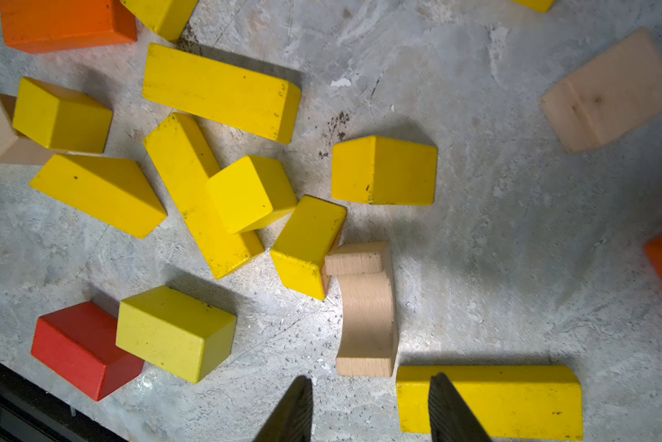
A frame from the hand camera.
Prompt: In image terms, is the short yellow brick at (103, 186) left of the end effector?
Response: Yes

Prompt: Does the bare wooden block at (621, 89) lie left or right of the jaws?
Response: Right

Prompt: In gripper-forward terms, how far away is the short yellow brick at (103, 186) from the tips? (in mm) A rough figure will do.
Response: About 94mm

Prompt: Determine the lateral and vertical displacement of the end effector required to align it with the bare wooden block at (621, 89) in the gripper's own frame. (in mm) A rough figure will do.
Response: 99mm right, 84mm up

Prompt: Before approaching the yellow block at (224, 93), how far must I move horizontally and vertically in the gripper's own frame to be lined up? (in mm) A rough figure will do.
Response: 77mm left, 81mm up

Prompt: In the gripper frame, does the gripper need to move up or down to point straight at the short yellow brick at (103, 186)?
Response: Up

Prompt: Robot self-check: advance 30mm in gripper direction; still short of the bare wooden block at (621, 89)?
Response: Yes

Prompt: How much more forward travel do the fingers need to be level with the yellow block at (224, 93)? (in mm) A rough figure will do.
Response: About 105mm

